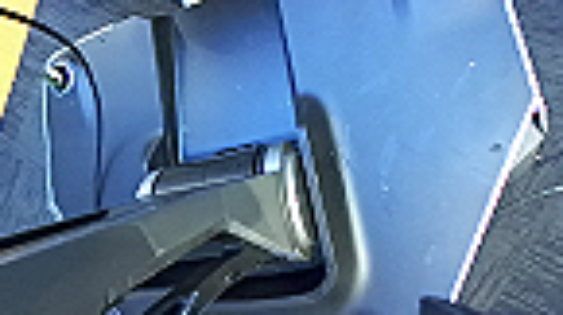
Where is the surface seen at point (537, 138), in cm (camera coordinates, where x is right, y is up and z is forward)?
(24.7, 1.9, 34.6)

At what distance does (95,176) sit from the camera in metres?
0.491

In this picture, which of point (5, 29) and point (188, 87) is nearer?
point (188, 87)

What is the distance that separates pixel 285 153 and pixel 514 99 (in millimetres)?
226

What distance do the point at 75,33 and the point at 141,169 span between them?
60.8 centimetres

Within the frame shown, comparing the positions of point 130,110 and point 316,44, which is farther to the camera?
point 130,110

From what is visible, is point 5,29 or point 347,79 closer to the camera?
point 347,79

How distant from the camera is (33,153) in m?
0.904

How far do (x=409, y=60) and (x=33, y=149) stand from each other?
3.268 feet

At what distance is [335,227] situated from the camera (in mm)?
379

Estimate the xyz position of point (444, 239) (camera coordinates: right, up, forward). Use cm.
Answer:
(16.2, -8.1, 35.2)

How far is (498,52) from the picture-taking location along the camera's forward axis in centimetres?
34.8

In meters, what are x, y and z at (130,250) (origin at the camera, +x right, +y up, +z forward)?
(-0.067, -0.041, 0.146)

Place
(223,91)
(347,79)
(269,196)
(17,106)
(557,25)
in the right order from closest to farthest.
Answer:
(269,196), (347,79), (223,91), (557,25), (17,106)

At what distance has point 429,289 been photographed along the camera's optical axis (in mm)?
353

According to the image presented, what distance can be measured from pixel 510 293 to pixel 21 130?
119.2 centimetres

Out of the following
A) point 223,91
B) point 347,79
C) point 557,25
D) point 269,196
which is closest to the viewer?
point 269,196

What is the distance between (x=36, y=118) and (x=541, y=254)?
45.96 inches

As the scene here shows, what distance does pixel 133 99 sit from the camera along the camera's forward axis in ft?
1.574

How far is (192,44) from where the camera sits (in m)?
0.500

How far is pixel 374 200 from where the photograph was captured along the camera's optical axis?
374 mm

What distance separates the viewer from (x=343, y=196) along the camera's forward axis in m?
0.383

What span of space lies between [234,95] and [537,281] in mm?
548
